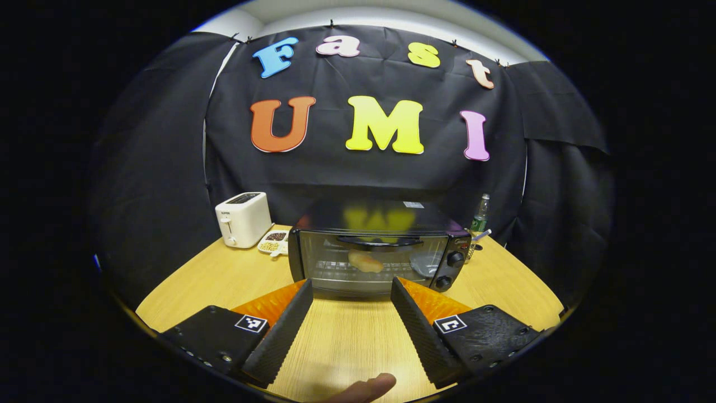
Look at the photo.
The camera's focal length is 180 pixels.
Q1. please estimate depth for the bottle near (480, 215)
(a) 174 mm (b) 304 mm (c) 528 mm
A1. c

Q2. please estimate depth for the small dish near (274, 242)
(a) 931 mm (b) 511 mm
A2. b

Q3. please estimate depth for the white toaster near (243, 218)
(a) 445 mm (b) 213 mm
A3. a

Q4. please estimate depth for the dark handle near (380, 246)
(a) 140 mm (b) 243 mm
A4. b

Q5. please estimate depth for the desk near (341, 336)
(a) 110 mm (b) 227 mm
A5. b

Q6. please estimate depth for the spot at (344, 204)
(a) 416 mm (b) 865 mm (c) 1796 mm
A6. a

